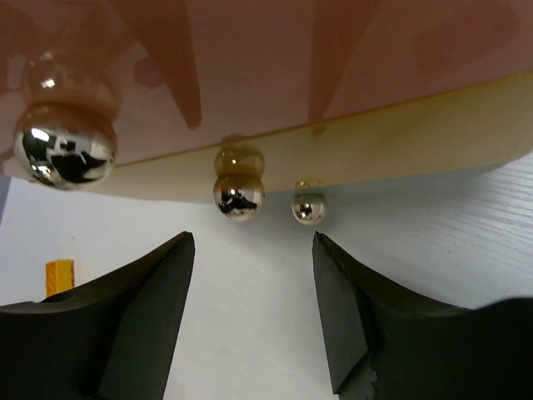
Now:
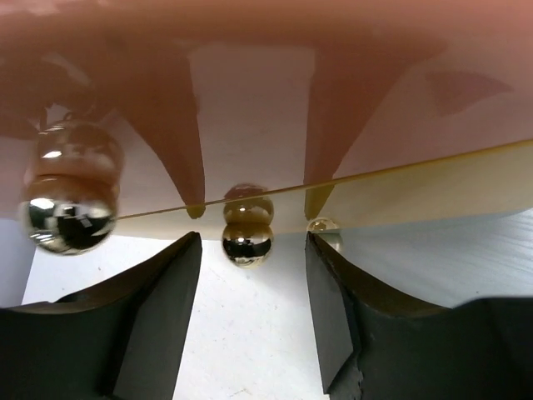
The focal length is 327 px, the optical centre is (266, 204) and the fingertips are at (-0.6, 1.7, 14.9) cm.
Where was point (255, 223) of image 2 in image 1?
[247, 176]
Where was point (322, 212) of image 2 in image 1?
[309, 166]
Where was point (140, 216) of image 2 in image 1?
[132, 165]
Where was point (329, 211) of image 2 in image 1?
[316, 164]
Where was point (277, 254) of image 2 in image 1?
[263, 215]
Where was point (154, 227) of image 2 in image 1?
[143, 182]
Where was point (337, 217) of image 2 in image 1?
[323, 173]
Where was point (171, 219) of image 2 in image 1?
[160, 172]
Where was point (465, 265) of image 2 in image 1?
[440, 226]
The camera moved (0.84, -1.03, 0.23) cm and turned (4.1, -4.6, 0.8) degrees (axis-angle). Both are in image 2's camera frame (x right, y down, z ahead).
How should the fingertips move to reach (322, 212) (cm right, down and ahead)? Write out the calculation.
Match in image 1: (309, 166)
Lens distortion: small
Without the rotation = (309, 166) rotated by (-4.1, 4.6, -0.8) degrees = (335, 188)
Parallax in y = 188 - 212 = -24 px
Pixels from centre = 188 - 204 = -16 px
Depth = (focal length × move down - pixels from centre × move ahead) / parallax = (327 × (-1.03) - (-16) × 0.23) / (-24) = (-336.81 - (-3.68)) / (-24) = -333.13 / (-24) = 13.9 cm
Right of the camera = (x - centre x) × depth / focal length = (322 - 266) × 13.9 / 327 = 2.4 cm
Down from the camera = (y - centre y) × depth / focal length = (212 - 204) × 13.9 / 327 = 0.3 cm
From the fingertips = (right, down, depth) - fingertips = (2.4, 0.3, 13.9) - (-0.6, 1.7, 14.9) = (3.0, -1.4, -1.0) cm
Would closing now pinch that exact spot? maybe
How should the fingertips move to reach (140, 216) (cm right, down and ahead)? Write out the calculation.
Match in image 1: (132, 165)
Lens distortion: small
Without the rotation = (132, 165) rotated by (-4.1, 4.6, -0.8) degrees = (162, 191)
Parallax in y = 191 - 216 = -25 px
Pixels from centre = 191 - 204 = -13 px
Depth = (focal length × move down - pixels from centre × move ahead) / parallax = (327 × (-1.03) - (-13) × 0.23) / (-25) = (-336.81 - (-2.99)) / (-25) = -333.82 / (-25) = 13.4 cm
Right of the camera = (x - centre x) × depth / focal length = (140 - 266) × 13.4 / 327 = -5.2 cm
Down from the camera = (y - centre y) × depth / focal length = (216 - 204) × 13.4 / 327 = 0.5 cm
From the fingertips = (right, down, depth) - fingertips = (-5.2, 0.5, 13.4) - (-0.6, 1.7, 14.9) = (-4.6, -1.2, -1.5) cm
Would closing now pinch that exact spot? no
